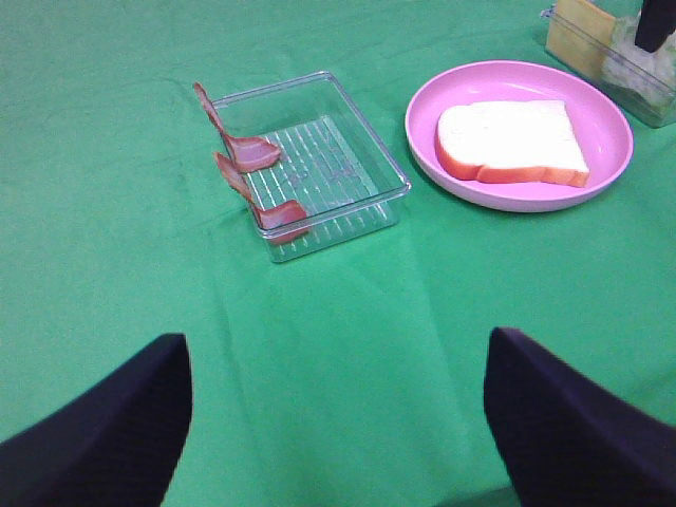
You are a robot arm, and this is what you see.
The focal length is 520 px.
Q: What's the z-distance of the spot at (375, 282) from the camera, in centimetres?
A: ~42.8 cm
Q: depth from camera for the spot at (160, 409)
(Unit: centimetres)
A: ~10.1 cm
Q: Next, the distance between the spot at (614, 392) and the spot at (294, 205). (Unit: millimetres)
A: ~293 mm
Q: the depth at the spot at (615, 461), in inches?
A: ~2.8 in
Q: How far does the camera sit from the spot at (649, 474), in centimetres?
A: ~6.4 cm
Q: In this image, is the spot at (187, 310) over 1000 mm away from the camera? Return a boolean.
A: false
